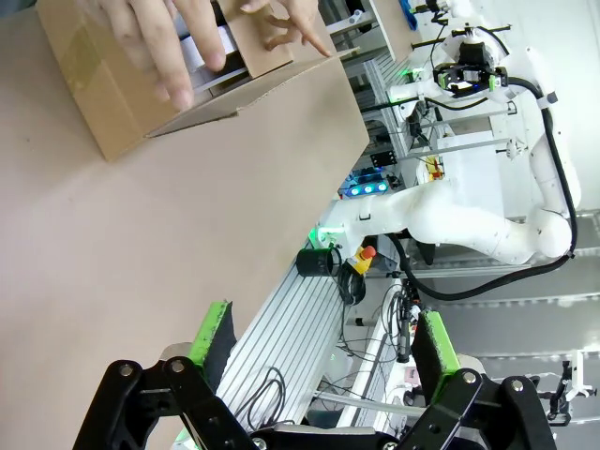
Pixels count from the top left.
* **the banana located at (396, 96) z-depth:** not in this picture
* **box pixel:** (113, 94)
